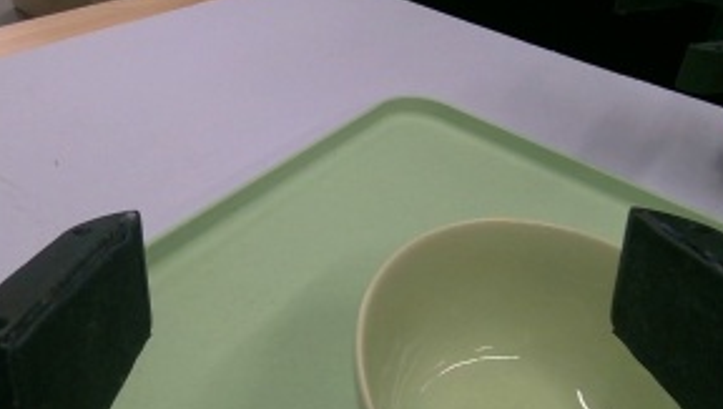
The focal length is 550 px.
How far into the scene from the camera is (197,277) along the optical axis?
233mm

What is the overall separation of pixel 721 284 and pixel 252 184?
0.734ft

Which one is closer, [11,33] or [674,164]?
[674,164]

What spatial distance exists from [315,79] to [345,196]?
14.1 cm

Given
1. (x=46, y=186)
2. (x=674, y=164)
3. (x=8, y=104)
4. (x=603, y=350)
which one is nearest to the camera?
(x=603, y=350)

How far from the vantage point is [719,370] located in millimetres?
78

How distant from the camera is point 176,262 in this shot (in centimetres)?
23.7

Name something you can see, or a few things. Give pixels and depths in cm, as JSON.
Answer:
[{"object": "bowl", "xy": [508, 365], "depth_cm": 22.1}, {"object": "tray", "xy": [294, 267], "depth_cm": 24.8}]

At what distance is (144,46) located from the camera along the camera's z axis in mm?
400

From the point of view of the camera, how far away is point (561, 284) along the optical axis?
200mm

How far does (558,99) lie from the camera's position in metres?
0.44

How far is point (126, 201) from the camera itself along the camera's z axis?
0.870 ft

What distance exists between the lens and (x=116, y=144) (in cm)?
30.1

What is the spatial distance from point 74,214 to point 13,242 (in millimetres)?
29

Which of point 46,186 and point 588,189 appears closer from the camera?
point 46,186

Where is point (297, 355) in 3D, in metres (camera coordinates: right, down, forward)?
(-0.025, 0.059, 0.212)

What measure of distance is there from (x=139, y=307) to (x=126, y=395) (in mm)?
121

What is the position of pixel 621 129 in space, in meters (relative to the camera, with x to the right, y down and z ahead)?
(0.189, -0.055, 0.411)
